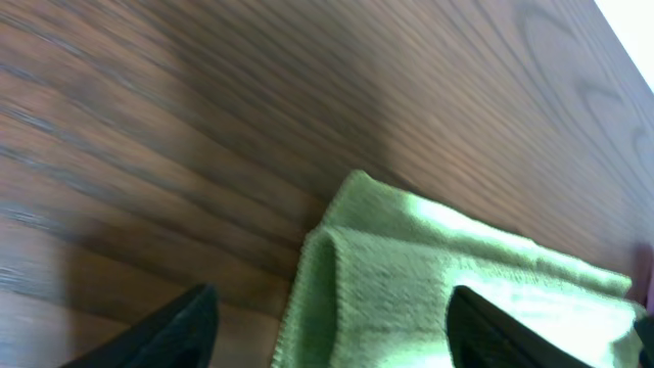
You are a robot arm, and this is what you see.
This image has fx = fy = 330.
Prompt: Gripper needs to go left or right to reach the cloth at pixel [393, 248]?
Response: right

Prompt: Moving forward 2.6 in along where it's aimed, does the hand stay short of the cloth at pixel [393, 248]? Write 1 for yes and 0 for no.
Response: 0

